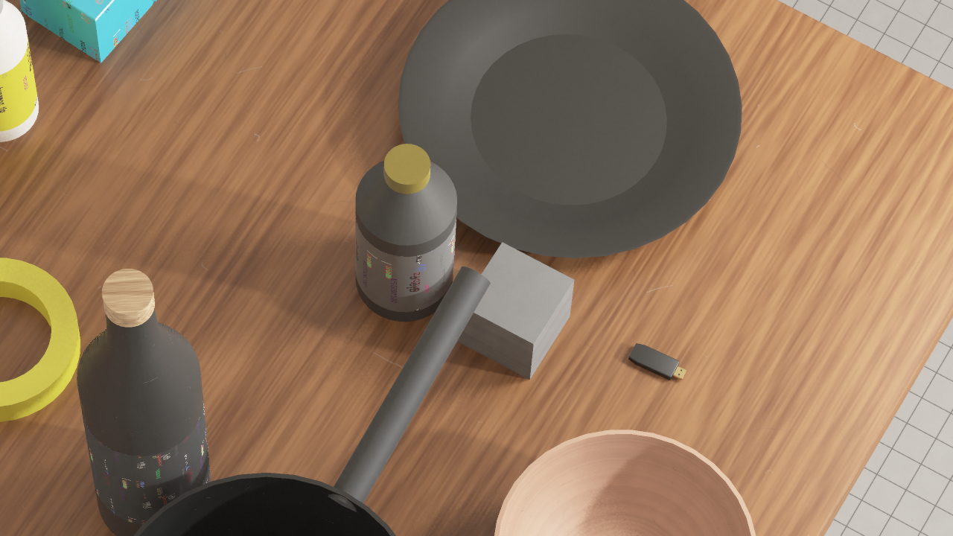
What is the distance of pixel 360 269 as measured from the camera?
7.567ft

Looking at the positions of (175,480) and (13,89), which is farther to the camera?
(13,89)

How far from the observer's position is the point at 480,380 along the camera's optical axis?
2319 mm

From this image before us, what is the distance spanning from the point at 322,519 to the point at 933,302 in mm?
463

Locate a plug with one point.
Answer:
[657,362]

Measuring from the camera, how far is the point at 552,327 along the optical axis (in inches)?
90.63

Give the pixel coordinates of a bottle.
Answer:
[405,235]

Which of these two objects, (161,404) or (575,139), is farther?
(575,139)

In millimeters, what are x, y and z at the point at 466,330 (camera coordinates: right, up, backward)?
(-7, -42, -2309)

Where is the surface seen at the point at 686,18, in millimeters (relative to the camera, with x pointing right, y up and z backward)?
(149, 176, -2430)

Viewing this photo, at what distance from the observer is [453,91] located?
241.1 cm

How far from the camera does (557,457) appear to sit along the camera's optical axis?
2.241m

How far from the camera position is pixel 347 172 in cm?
238.9

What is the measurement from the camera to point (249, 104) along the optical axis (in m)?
2.411

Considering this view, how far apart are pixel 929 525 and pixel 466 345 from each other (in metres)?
1.089

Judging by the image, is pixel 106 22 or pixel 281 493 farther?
pixel 106 22

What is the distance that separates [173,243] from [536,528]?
1.083 feet

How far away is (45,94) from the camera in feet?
7.906

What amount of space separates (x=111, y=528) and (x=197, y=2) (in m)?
0.411
